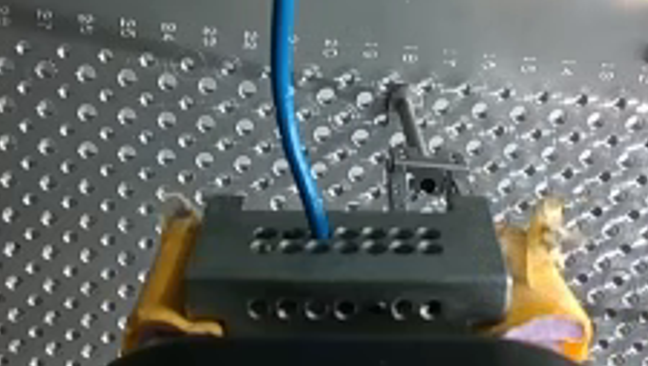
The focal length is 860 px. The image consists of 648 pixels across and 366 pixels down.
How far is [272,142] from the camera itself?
0.45 meters

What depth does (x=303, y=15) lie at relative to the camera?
1.397 ft

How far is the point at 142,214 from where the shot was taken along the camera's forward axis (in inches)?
18.23

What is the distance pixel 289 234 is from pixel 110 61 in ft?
1.10

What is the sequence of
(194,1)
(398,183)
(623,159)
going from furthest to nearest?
(623,159), (194,1), (398,183)

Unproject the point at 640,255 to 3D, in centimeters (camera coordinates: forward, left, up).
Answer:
(47.1, -17.4, -4.0)

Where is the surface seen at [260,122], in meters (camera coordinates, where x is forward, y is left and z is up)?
(0.445, 0.033, 0.031)

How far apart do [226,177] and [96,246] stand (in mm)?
81

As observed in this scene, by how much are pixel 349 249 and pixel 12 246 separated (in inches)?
15.51

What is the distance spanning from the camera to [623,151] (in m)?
0.45

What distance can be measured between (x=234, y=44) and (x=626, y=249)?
239mm

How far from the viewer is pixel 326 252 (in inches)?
4.69

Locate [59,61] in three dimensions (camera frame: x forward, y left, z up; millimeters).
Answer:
(434, 132, 60)

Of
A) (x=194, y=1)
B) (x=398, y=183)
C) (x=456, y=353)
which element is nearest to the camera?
(x=456, y=353)

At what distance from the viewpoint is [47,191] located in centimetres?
45.8

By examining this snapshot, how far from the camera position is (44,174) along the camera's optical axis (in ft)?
1.49

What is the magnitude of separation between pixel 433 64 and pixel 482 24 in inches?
1.21

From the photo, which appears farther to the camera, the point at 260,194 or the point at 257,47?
the point at 260,194

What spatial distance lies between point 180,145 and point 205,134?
0.050 ft

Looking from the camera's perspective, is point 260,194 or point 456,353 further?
point 260,194

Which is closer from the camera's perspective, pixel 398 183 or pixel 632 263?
pixel 398 183

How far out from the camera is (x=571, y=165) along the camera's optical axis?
0.45m

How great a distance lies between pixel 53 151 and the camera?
1.483 ft
